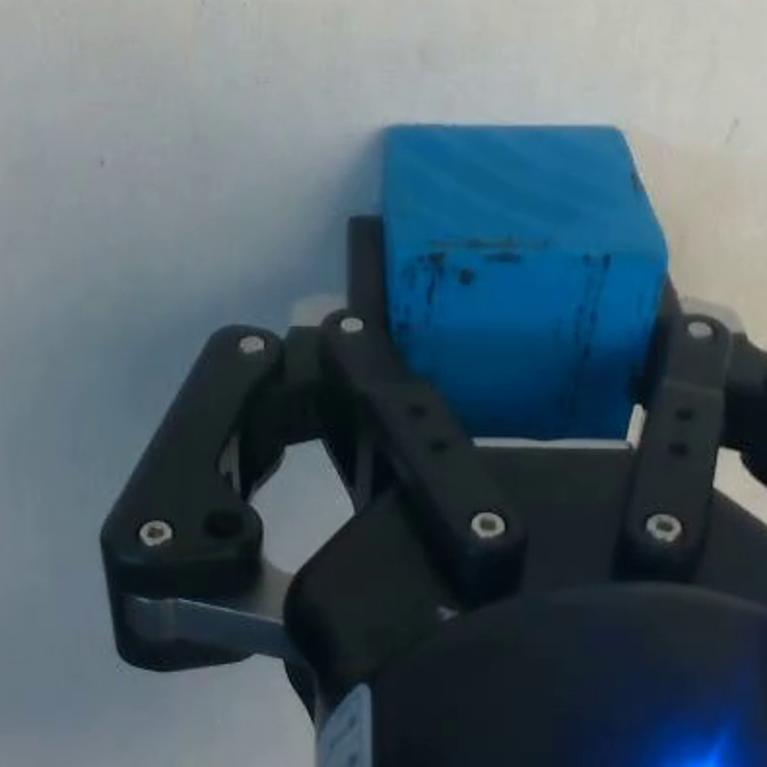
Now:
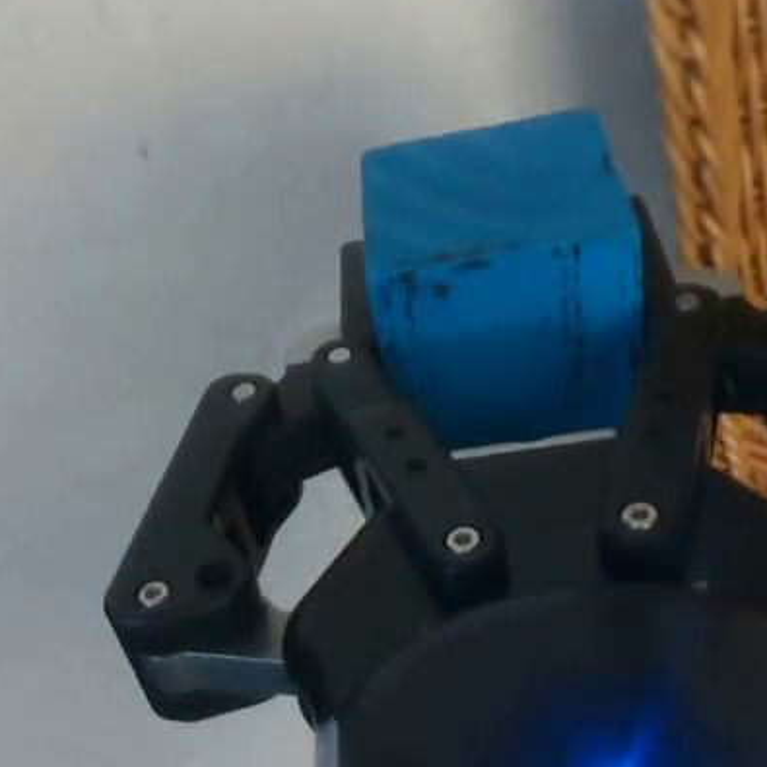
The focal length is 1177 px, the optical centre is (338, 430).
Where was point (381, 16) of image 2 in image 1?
out of view
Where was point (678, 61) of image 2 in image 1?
out of view
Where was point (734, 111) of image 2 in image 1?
out of view
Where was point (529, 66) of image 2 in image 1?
out of view
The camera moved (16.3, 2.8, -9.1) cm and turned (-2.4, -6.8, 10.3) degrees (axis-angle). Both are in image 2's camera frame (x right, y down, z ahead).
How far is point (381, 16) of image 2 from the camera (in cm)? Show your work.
Same point in image 1: out of view, so can't triangulate
Depth by eye ≈ 32.8 cm
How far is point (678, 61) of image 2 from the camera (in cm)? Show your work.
Same point in image 1: out of view, so can't triangulate
Depth by eye ≈ 26.8 cm
